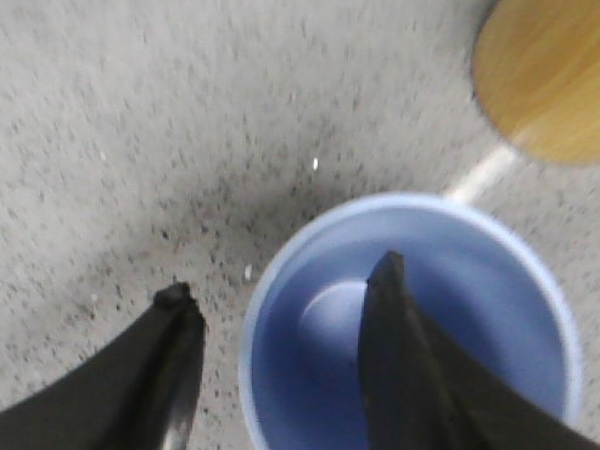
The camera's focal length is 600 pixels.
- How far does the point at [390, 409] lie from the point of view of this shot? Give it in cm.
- 10.7 cm.
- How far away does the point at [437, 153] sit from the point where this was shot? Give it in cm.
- 25.4 cm.
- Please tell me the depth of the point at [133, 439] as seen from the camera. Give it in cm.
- 7.9 cm.
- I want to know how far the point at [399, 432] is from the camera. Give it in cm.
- 10.1 cm.
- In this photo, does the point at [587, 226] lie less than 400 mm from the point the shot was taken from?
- Yep.
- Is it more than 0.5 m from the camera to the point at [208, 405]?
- Nope.
